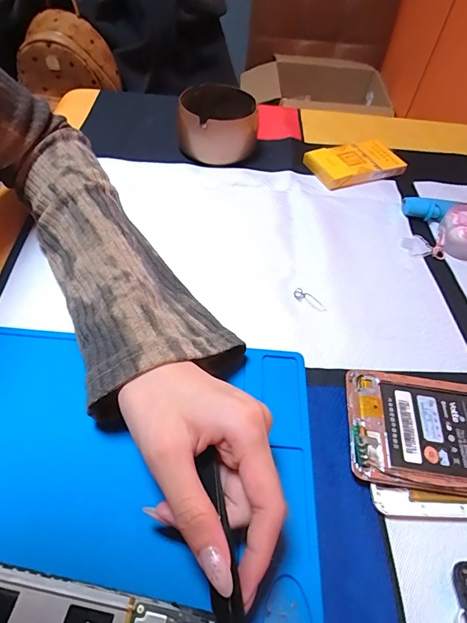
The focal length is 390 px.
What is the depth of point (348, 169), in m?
0.436
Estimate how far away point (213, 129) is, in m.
0.409
